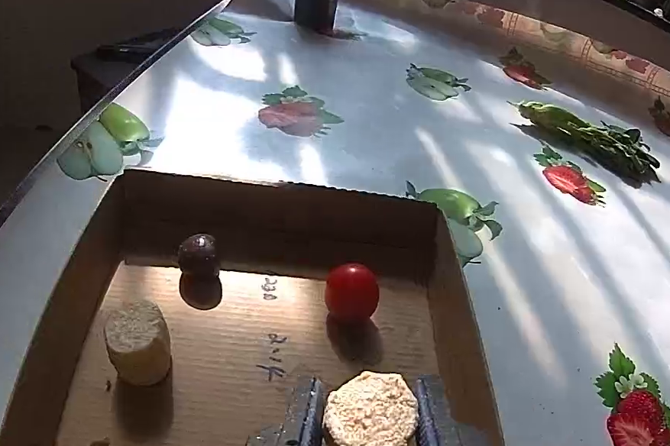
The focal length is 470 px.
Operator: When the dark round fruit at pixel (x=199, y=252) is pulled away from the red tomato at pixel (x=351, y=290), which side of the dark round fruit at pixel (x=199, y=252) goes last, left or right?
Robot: right
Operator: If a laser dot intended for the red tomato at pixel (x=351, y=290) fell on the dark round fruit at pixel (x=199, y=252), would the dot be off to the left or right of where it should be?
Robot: left
